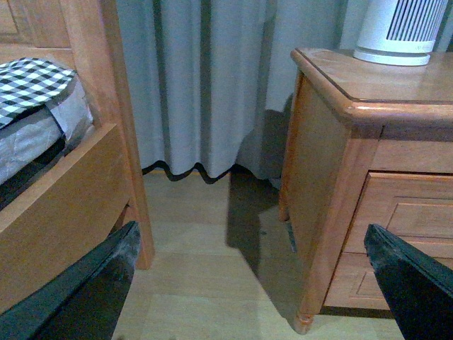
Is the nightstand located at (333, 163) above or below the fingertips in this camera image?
Above.
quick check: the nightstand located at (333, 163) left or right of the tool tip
Right.
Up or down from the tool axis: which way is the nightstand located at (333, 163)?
Down.
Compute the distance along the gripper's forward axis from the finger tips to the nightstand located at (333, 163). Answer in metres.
0.270 metres.
